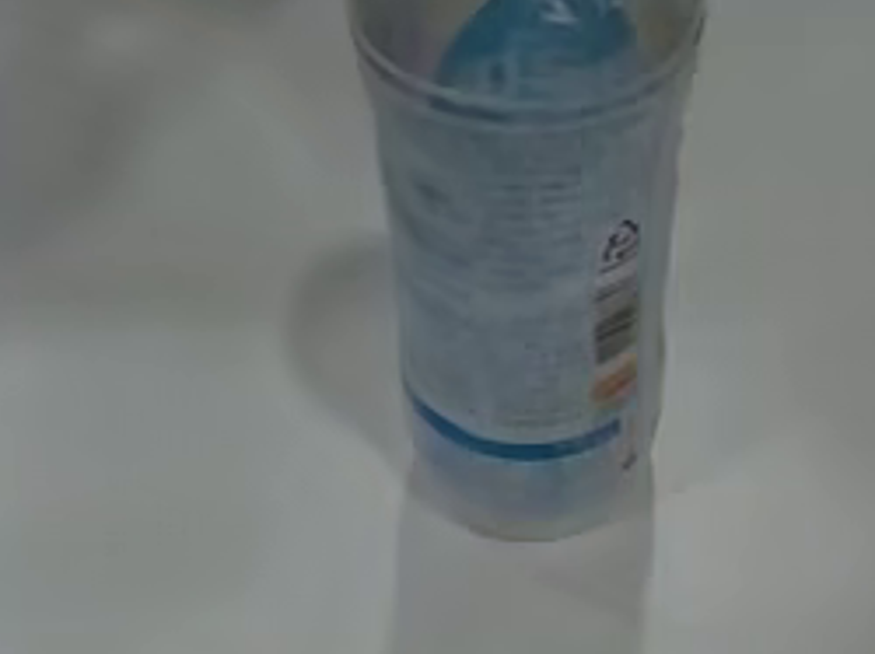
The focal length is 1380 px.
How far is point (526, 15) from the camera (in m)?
0.223
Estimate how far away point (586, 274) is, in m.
0.271
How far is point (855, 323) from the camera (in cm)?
40.1
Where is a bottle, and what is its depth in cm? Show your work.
Location: (526, 96)
Edge pixels: (362, 69), (694, 69)
Size in the image = 694 − 362 = 332 px
True size ≈ 5.9 cm
Distance from the camera = focal length × true size ÷ size in the image = 1380 × 5.9 ÷ 332 = 24.5 cm
